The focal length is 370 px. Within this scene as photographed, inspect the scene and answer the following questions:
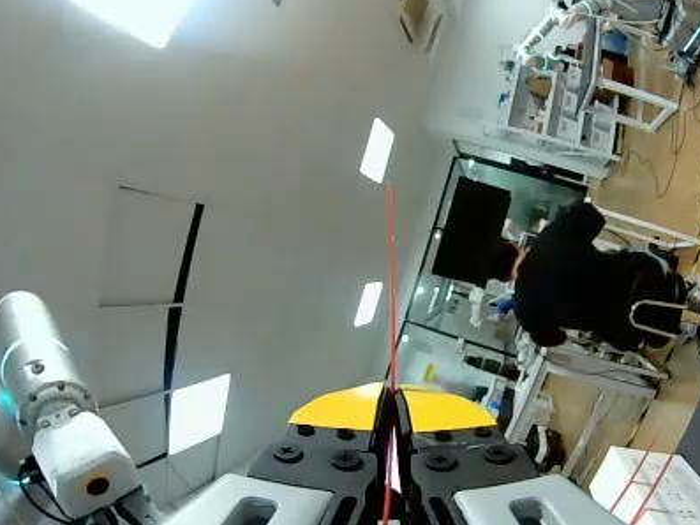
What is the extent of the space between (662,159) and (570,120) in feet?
6.149

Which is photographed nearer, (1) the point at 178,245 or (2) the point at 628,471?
(2) the point at 628,471

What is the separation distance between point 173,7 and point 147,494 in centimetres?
178.8

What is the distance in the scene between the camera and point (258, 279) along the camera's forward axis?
8.901 feet

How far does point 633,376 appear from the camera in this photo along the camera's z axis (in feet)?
5.239

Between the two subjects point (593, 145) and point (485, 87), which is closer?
point (593, 145)

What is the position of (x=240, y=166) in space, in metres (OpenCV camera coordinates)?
(-0.681, -0.573, 2.163)

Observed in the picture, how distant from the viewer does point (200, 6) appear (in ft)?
4.601

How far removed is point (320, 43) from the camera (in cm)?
233.3

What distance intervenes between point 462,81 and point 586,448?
451.3 centimetres

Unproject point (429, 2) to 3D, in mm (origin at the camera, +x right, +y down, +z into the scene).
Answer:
(853, -3016, 3486)

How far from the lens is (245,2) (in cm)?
162.5

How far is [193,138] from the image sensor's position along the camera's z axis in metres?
1.754

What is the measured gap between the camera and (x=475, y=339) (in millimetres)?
5710

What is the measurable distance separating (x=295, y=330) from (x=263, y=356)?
0.465 m

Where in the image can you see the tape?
(392,272)

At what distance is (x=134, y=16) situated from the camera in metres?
1.115

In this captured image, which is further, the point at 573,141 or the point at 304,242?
the point at 573,141
